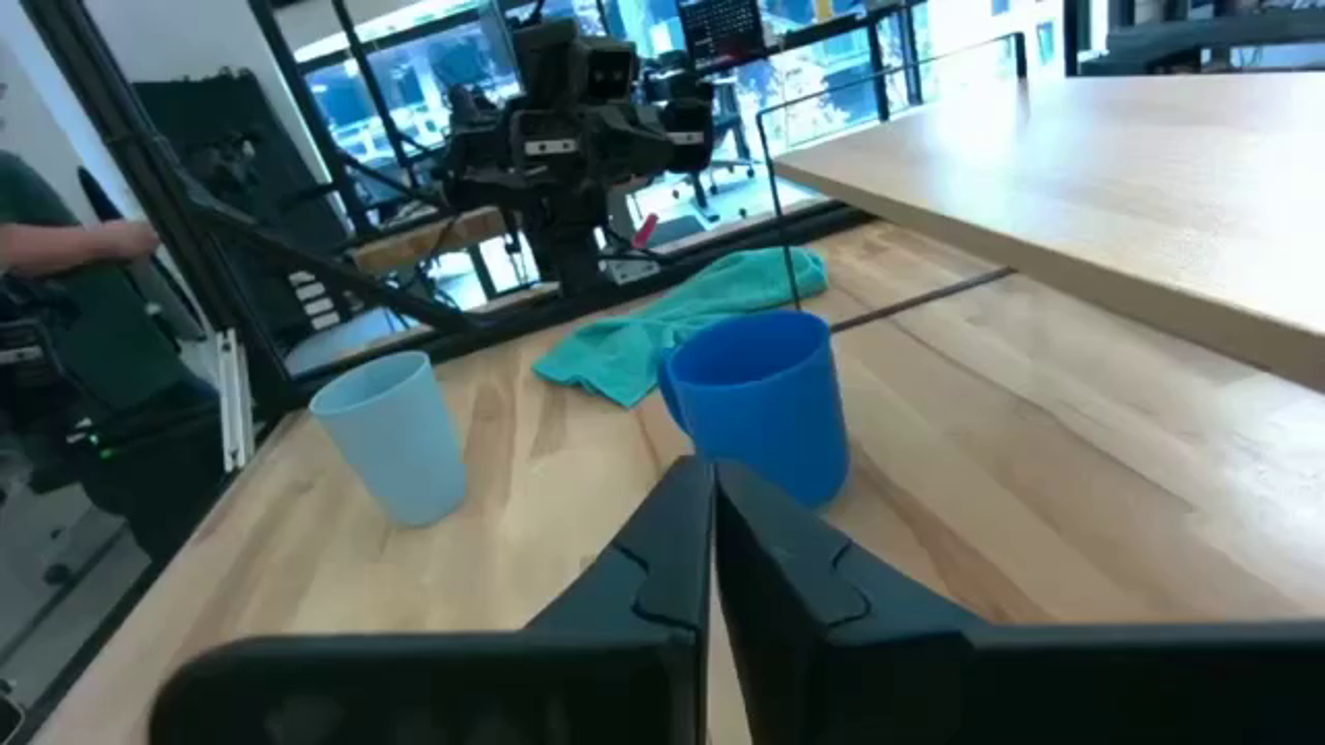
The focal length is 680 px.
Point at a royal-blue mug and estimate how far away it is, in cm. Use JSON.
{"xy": [752, 396], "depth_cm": 31.7}
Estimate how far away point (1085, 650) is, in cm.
3.6
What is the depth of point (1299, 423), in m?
0.323
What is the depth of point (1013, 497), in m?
0.333
